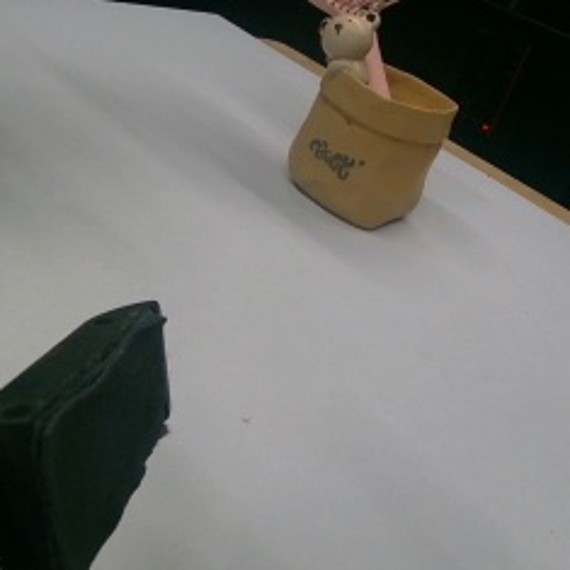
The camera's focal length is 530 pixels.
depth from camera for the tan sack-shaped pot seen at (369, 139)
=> Around 28 cm
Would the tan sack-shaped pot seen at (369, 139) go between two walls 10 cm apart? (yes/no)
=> Yes
